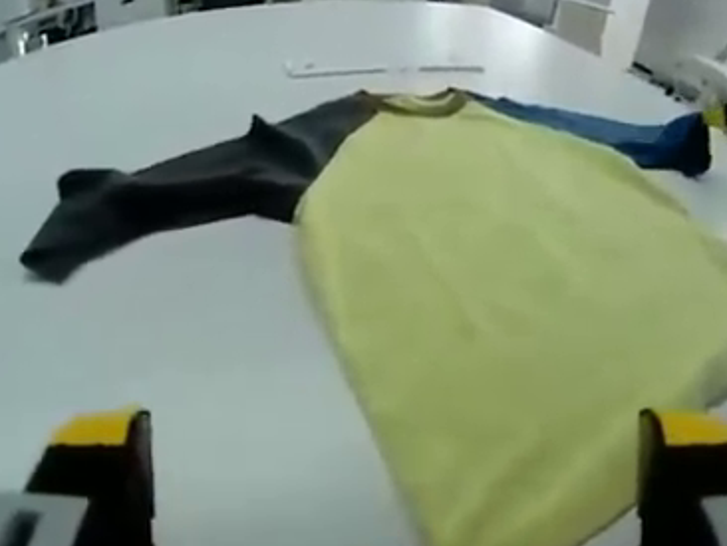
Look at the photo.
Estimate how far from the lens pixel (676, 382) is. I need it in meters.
0.195 m
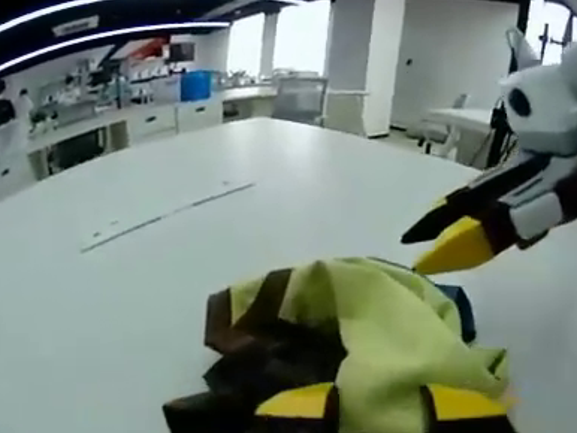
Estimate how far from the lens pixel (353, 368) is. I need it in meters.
0.130 m
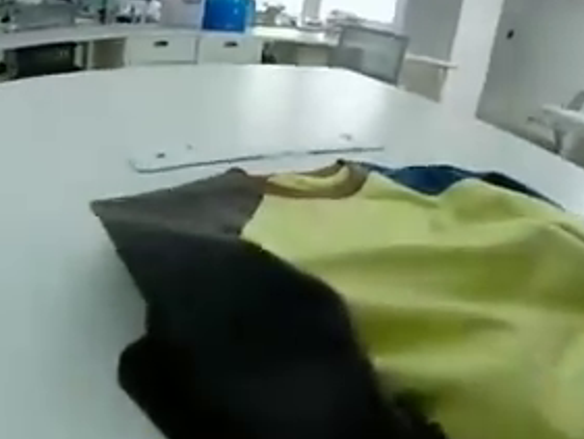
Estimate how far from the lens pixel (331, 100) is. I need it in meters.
0.744 m
